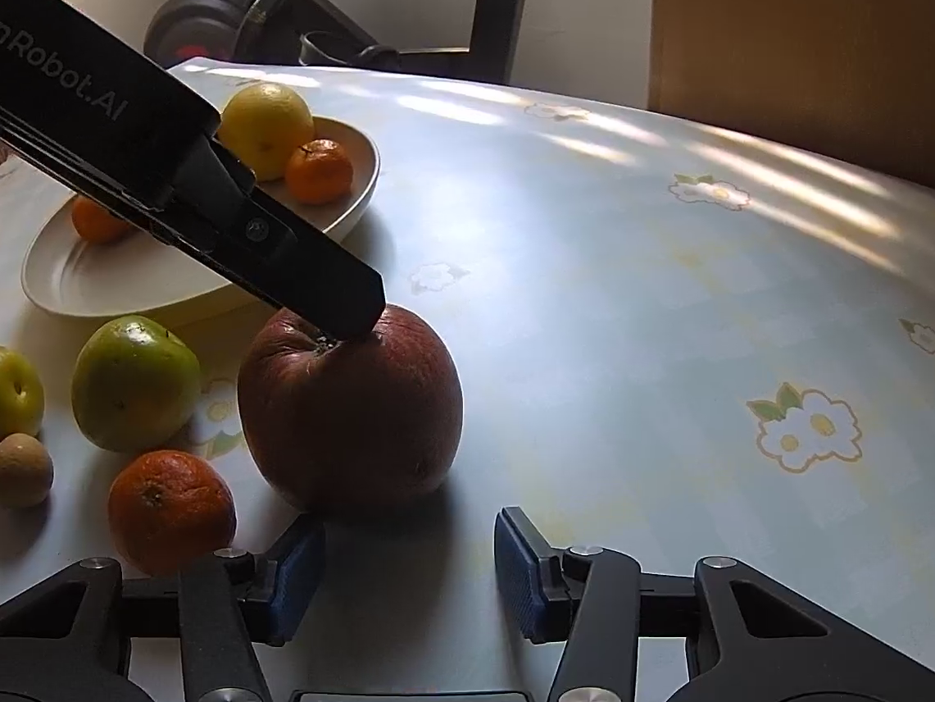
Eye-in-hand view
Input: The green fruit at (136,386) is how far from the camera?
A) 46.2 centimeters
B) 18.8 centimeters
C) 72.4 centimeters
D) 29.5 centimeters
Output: B)
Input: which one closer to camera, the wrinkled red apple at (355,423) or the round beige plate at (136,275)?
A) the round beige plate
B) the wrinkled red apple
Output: B)
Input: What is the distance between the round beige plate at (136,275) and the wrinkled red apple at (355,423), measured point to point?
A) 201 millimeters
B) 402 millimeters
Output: A)
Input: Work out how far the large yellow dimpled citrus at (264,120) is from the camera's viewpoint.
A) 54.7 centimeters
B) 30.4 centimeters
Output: B)
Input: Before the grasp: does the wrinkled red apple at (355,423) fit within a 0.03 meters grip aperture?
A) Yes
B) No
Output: B)
